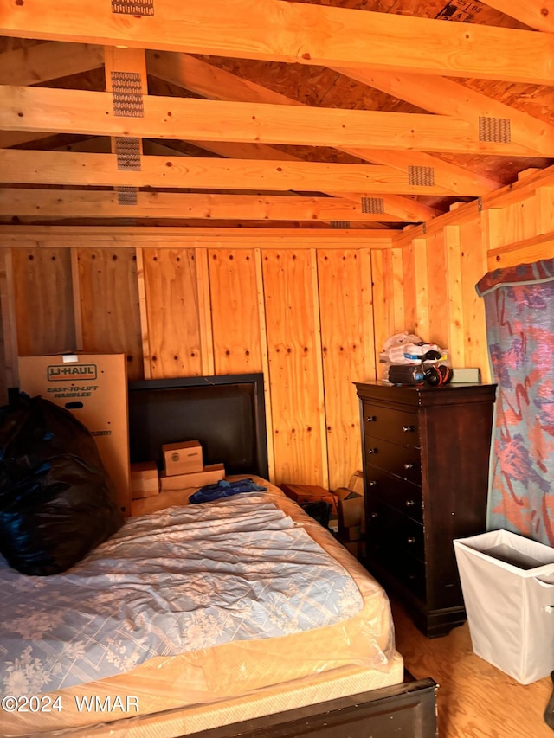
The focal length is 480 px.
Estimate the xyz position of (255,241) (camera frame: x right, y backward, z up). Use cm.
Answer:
(-15, -338, 89)

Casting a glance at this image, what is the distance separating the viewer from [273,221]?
11.5ft

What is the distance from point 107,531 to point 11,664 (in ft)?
2.45

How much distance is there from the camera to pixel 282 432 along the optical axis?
3.48 meters

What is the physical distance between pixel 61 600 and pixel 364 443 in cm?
205

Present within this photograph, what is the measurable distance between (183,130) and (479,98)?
4.03ft

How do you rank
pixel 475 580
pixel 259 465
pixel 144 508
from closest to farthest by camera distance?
pixel 475 580 < pixel 144 508 < pixel 259 465

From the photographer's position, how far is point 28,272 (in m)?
3.09

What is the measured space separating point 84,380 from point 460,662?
235 cm

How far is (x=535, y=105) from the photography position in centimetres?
208

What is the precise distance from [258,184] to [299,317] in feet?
4.15

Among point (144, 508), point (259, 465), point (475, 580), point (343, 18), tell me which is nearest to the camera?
point (343, 18)

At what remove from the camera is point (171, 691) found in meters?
1.48

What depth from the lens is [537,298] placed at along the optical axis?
7.37 feet

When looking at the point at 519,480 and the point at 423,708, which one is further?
the point at 519,480

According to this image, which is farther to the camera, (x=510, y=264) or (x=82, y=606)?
(x=510, y=264)

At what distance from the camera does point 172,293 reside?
10.8 ft

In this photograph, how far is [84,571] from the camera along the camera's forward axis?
180 centimetres

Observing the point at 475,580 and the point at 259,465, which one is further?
the point at 259,465

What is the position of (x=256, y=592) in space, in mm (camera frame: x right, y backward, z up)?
(-70, -1660, -765)

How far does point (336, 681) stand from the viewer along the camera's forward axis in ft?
5.36

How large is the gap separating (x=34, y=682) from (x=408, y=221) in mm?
2881

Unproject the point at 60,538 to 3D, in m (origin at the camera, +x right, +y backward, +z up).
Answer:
(-0.83, -1.85, -0.65)
